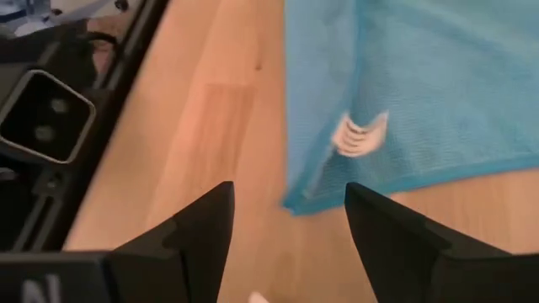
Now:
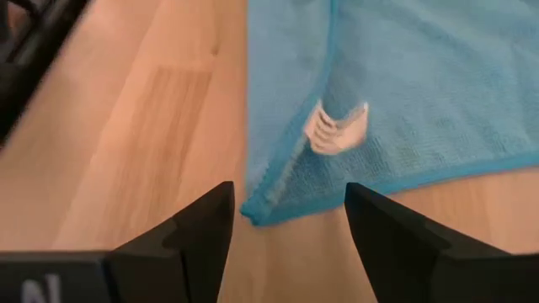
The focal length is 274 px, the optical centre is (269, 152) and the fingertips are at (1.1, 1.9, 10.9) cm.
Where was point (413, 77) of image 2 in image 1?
[439, 81]
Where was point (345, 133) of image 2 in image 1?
[369, 138]
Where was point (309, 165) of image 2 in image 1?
[339, 165]
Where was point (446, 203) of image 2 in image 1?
[467, 197]
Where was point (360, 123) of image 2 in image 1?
[380, 130]
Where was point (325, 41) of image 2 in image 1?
[352, 54]
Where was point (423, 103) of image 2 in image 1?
[447, 107]
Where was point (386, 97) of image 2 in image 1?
[411, 101]
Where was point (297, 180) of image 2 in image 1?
[329, 178]
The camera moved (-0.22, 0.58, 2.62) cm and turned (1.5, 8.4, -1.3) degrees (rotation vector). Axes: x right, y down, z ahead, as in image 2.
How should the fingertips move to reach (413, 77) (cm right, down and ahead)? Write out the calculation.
Same point in image 1: (439, 81)
Lens distortion: small
Corrected for the turn = (439, 81) rotated by (-1.5, -8.4, 1.3) degrees = (388, 97)
Shift in x = 388 - 413 = -25 px
Pixels from centre = 388 - 269 = 119 px
Depth = (focal length · move right - pixels from centre · move ahead) / shift = (274 · (-0.22) - 119 · 2.62) / (-25) = (-60.28 - 311.78) / (-25) = -372.06 / (-25) = 14.9 cm
Right of the camera = (x - centre x) · depth / focal length = (413 - 269) · 14.9 / 274 = 7.8 cm
Down from the camera = (y - centre y) · depth / focal length = (77 - 152) · 14.9 / 274 = -4.1 cm
Offset = (right, down, depth) - fingertips = (7.8, -4.1, 14.9) - (1.1, 1.9, 10.9) = (6.7, -6.0, 4.0) cm
Is that point where the fingertips would close? no
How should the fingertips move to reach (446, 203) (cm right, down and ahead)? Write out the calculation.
Same point in image 1: (467, 197)
Lens distortion: small
Corrected for the turn = (467, 197) rotated by (-1.5, -8.4, 1.3) degrees = (411, 204)
Shift in x = 411 - 446 = -35 px
Pixels from centre = 411 - 269 = 142 px
Depth = (focal length · move right - pixels from centre · move ahead) / shift = (274 · (-0.22) - 142 · 2.62) / (-35) = (-60.28 - 372.04) / (-35) = -432.32 / (-35) = 12.4 cm
Right of the camera ≈ 8.2 cm
Down from the camera ≈ 2.3 cm
Offset = (right, down, depth) - fingertips = (8.2, 2.3, 12.4) - (1.1, 1.9, 10.9) = (7.1, 0.4, 1.5) cm
Is that point where the fingertips would close? no
